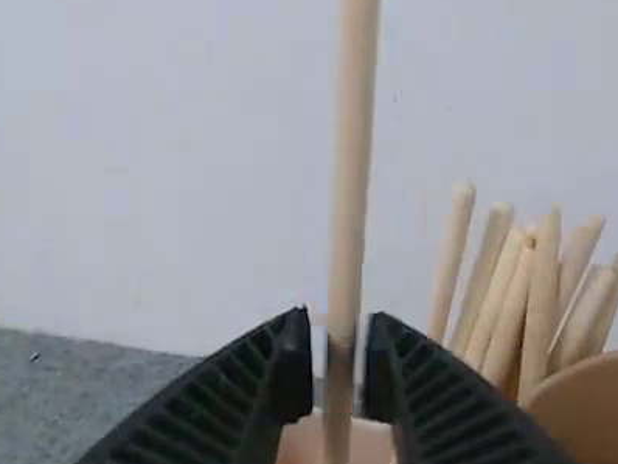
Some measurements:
[request] At what distance from the camera does the surface at column 587, row 30 appear?
[reply] ~297 millimeters
[request] Give an estimate of the distance between the surface at column 28, row 205 and the surface at column 587, row 30.
[reply] ~396 millimeters
[request] Find out if the surface at column 567, row 62 is farther than 470 millimeters from the camera
Yes or no?
[reply] No
[request] The surface at column 28, row 205 vs the surface at column 256, row 25: is the first one nearer the camera? Yes or no?
[reply] No
[request] the depth at the surface at column 112, row 399?
[reply] ~487 millimeters
